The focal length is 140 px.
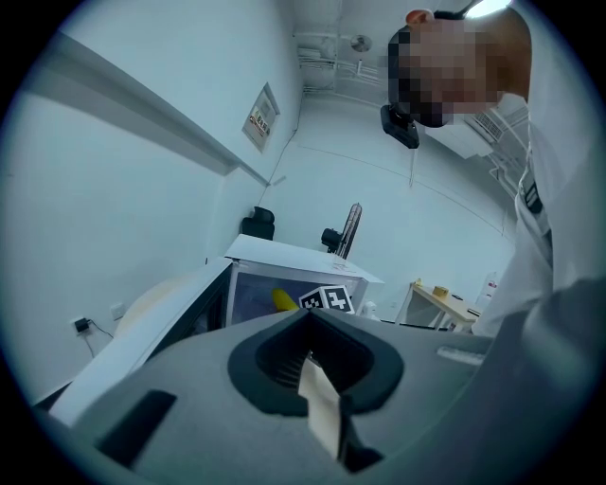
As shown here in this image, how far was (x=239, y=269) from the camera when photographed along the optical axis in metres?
0.270

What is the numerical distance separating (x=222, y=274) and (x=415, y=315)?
8.634 ft

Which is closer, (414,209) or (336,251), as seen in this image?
(336,251)

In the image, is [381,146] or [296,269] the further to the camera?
[381,146]

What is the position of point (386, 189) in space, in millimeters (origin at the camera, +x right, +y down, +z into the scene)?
(1052, -656, 1675)

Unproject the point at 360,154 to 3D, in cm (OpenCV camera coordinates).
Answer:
(71.3, -113.0, 166.8)

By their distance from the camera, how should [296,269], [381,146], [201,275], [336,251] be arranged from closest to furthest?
1. [201,275]
2. [296,269]
3. [336,251]
4. [381,146]

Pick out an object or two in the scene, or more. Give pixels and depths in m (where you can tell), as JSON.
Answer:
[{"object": "microwave", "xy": [304, 276], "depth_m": 0.327}, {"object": "side table", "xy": [445, 303]}]

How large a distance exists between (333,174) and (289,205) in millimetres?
696

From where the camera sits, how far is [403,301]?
5.830ft

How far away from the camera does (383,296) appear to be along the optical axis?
1797 millimetres

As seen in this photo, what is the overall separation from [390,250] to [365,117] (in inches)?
75.30

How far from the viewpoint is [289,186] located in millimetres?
1785

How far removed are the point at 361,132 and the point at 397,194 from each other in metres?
0.996

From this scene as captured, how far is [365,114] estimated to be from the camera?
5.170ft

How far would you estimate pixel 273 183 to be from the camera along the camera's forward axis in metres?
1.766

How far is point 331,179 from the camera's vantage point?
1.735 m

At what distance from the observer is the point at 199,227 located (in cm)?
100.6
